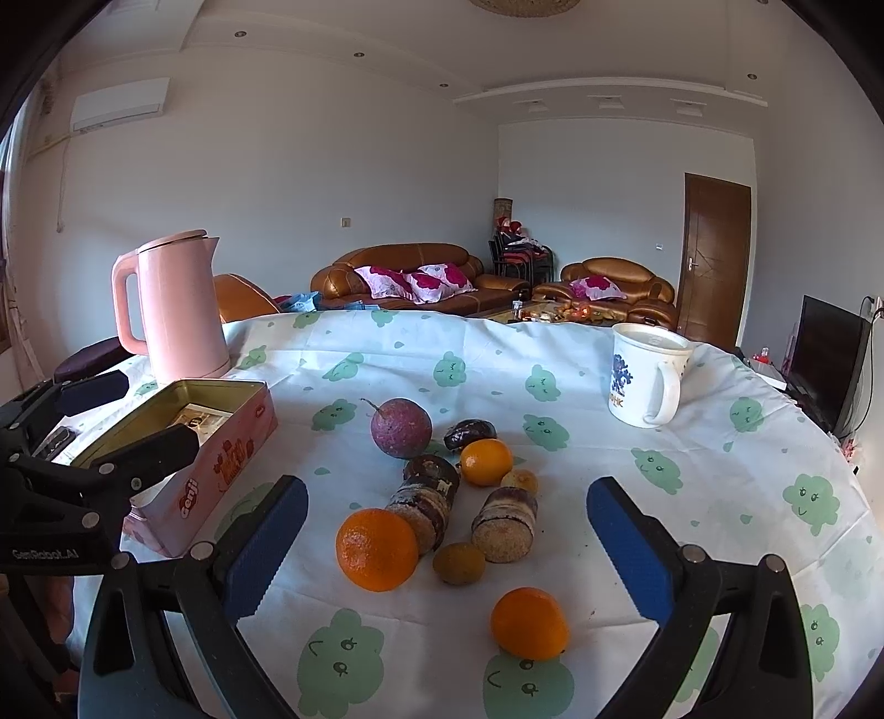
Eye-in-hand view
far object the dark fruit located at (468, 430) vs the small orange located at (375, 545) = The dark fruit.
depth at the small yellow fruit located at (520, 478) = 9.1 inches.
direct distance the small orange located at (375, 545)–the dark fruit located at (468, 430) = 5.2 inches.
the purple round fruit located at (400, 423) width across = 2.0 inches.
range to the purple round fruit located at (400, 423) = 10.4 inches.
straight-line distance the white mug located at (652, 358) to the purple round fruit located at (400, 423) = 9.7 inches.
